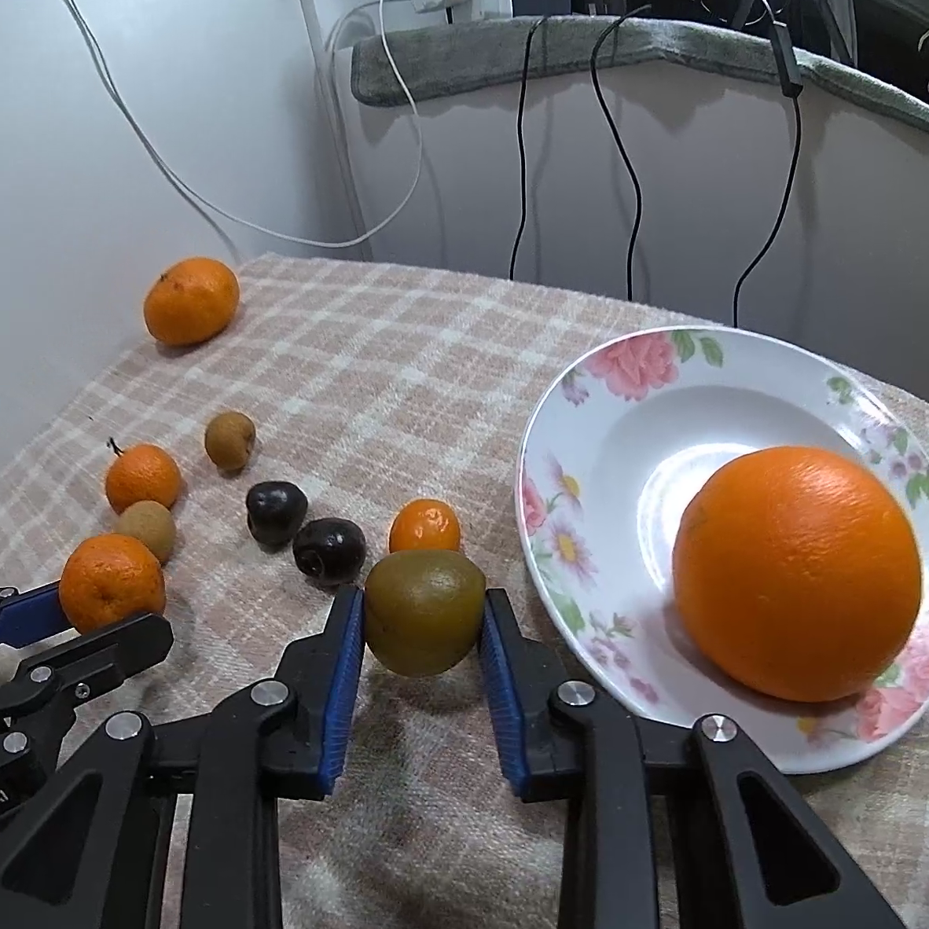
**Need to know the nearer one: the large dimpled orange or the full plate. Answer in a sentence.**
In this photo, of the large dimpled orange and the full plate, the one closer to the camera is the large dimpled orange.

**What's the minimum gripper opening that fits around the smooth olive-brown fruit? Answer in a sentence.**
The width of the smooth olive-brown fruit is 1.1 inches.

**What's the depth to the smooth olive-brown fruit? Answer in a sentence.**
The smooth olive-brown fruit is at a depth of 4.1 inches.

